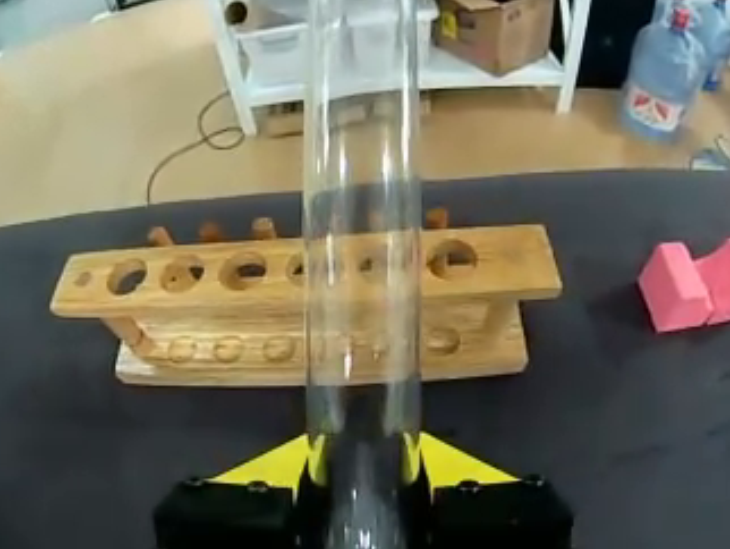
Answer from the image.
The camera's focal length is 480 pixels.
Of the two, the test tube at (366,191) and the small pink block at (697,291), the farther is the small pink block.
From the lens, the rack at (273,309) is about 0.198 m away.
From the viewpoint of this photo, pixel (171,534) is 0.066 m away.
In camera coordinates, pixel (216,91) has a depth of 1.861 m.
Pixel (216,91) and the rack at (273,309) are 1.933 m apart.
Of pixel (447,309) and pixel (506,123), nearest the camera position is pixel (447,309).
